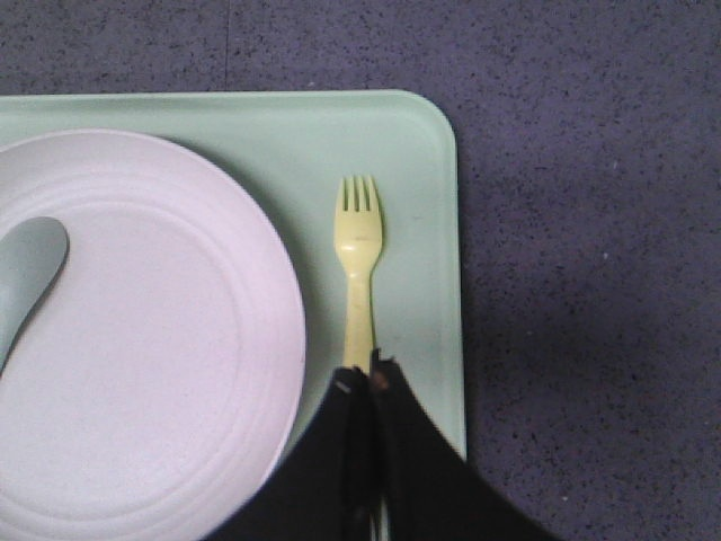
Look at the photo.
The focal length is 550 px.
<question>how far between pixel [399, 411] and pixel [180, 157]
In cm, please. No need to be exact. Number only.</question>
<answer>24</answer>
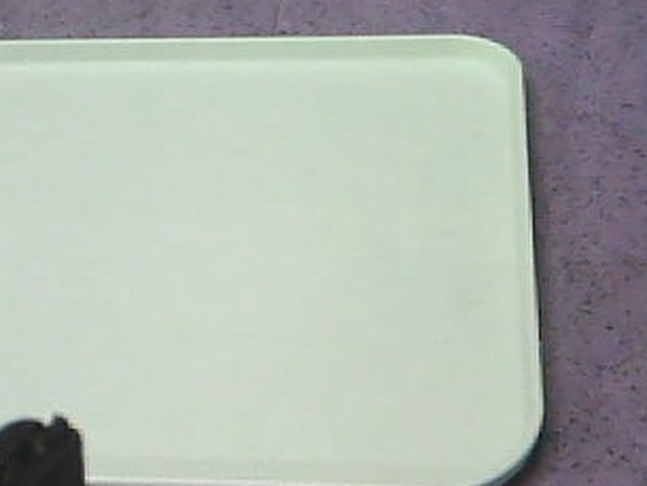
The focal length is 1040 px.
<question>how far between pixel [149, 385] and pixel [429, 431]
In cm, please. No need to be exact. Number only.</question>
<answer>10</answer>
